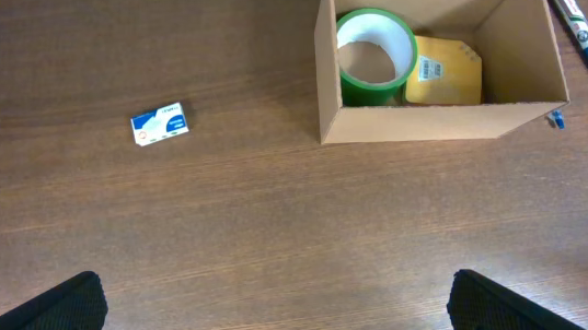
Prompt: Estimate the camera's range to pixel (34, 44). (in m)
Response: That's 0.390 meters.

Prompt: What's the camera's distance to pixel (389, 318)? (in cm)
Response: About 34.6 centimeters from the camera.

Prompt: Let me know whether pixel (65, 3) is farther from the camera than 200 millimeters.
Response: yes

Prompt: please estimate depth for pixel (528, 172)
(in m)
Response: It's roughly 0.384 meters from the lens.

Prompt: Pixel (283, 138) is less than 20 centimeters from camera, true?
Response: no

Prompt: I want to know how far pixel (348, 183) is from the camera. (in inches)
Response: The camera is 14.7 inches from pixel (348, 183).

